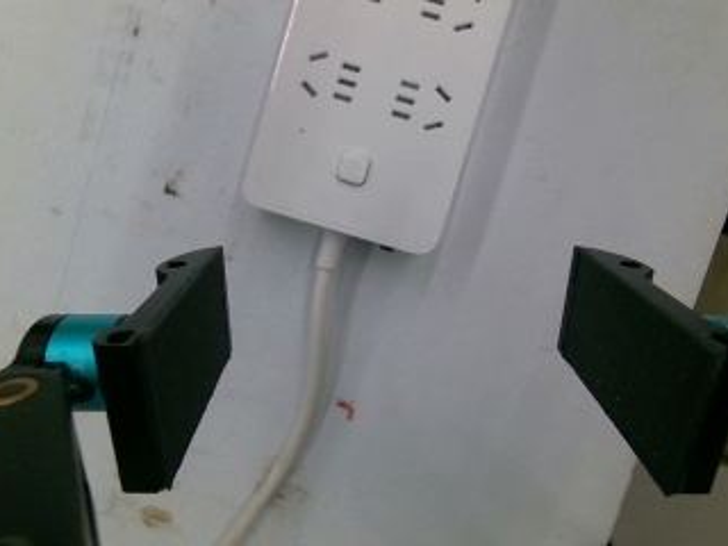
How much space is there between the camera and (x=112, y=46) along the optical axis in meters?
0.229

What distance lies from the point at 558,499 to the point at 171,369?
231 millimetres

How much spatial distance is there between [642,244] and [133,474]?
0.782 ft

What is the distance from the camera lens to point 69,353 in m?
0.078

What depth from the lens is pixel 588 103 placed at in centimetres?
23.3

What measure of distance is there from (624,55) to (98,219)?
0.261 metres

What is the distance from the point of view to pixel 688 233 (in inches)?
9.35

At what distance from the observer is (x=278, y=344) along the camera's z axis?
24.1 cm

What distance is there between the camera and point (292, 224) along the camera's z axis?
236 millimetres

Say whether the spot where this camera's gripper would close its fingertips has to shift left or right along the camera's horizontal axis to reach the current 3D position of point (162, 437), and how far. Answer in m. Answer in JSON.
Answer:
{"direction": "left", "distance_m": 0.039}

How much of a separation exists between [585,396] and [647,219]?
9.0 cm

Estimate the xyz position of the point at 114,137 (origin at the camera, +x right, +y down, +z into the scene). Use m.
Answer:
(-0.119, -0.065, 0.233)

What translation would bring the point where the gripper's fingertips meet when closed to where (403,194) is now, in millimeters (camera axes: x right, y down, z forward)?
(9, -35, 95)

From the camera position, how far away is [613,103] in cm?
23.3

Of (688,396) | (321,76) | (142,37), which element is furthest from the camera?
(142,37)

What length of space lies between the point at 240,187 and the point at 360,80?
76 millimetres

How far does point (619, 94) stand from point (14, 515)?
264 mm

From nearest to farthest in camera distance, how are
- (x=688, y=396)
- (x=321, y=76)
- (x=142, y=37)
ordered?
1. (x=688, y=396)
2. (x=321, y=76)
3. (x=142, y=37)

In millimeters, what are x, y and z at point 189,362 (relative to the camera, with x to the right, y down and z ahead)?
(-31, 16, 88)

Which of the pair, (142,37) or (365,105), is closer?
(365,105)

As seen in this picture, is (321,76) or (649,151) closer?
(321,76)

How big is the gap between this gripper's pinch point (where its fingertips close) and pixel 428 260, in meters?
0.128

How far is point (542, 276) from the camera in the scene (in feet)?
0.782

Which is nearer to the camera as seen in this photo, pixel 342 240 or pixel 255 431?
pixel 342 240

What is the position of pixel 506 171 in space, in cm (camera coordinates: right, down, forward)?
(6.7, -4.8, 23.5)

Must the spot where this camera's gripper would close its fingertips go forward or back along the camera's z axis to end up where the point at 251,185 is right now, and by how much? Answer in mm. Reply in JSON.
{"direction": "forward", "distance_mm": 94}

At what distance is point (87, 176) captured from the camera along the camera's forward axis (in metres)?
0.234
